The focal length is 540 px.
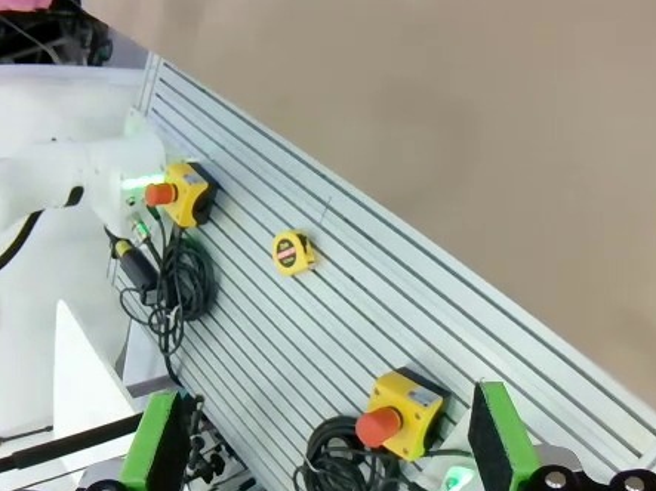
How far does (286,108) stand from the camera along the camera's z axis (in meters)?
0.520

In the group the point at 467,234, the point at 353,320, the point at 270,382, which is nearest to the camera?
the point at 467,234

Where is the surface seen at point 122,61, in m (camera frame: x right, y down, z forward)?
(-1.125, -1.012, 2.682)

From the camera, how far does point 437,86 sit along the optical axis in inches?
15.91

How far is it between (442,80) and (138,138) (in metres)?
0.665

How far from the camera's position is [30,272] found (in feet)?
6.649

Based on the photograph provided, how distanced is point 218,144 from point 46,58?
2.900m

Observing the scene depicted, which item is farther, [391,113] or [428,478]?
[428,478]

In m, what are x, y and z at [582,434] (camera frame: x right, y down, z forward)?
(0.260, 0.192, 0.482)

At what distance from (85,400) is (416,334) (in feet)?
2.820

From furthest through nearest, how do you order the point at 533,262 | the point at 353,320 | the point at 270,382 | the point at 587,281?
the point at 270,382
the point at 353,320
the point at 533,262
the point at 587,281

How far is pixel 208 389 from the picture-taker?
93.2 cm

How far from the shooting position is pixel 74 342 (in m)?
1.098

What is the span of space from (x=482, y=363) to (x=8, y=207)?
26.55 inches

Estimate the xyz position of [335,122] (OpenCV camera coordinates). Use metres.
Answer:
(0.007, -0.112, 0.480)

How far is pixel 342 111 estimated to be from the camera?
0.473m

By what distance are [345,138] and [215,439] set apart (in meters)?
0.693

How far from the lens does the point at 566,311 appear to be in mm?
357

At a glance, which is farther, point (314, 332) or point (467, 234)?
point (314, 332)

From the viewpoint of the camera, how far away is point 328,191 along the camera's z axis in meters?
0.685

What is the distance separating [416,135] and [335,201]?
26.2 cm

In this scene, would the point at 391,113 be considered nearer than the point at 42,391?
Yes

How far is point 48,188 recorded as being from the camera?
30.05 inches
